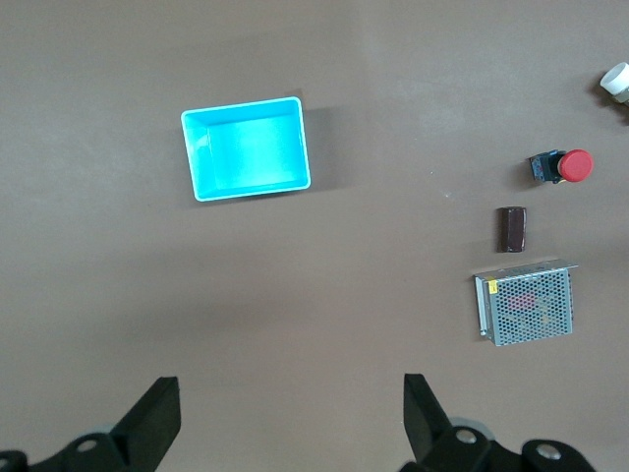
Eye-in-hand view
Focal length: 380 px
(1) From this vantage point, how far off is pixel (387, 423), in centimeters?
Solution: 59.9 cm from the camera.
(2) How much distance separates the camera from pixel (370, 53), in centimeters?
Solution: Its depth is about 49.9 cm.
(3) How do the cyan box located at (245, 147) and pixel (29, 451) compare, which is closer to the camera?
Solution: The cyan box located at (245, 147) is closer.
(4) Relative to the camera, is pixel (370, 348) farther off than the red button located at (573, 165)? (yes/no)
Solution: Yes.
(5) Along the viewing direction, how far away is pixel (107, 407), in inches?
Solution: It's 23.5 in away.
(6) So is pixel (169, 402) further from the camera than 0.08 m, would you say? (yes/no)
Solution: Yes.
